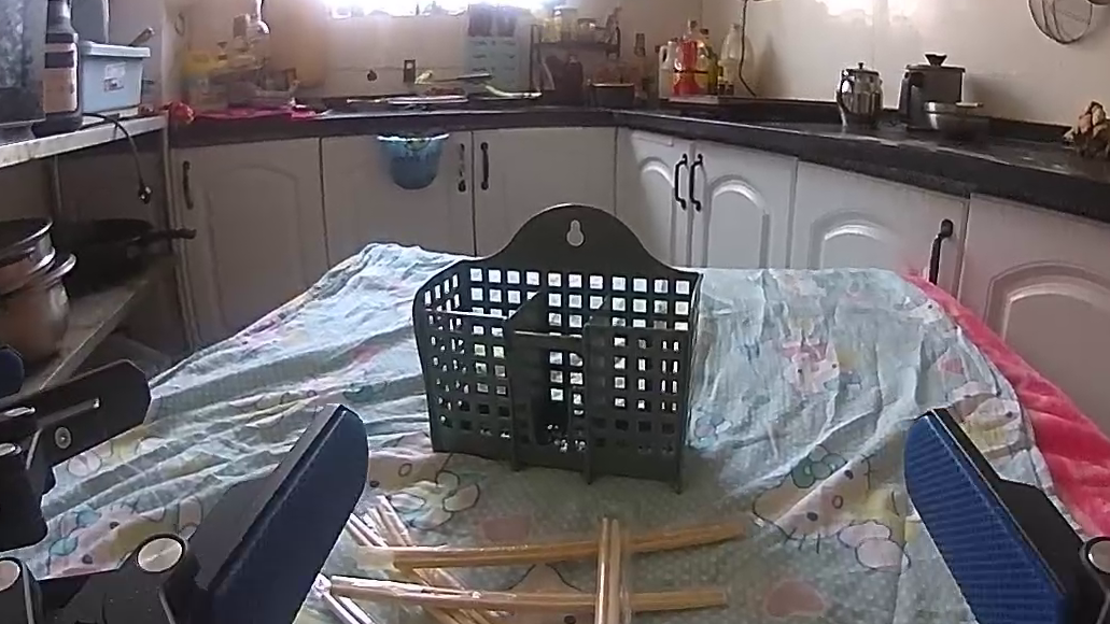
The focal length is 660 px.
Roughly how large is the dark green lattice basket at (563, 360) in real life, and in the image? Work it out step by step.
Real span ≈ 17.6 cm
Opposite edges: (543, 465), (564, 206)
Span in pixels = sqrt((564 - 543)^2 + (465 - 206)^2) = 260 px
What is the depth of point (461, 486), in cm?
38.5
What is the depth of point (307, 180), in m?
1.557
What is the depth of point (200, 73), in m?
1.737
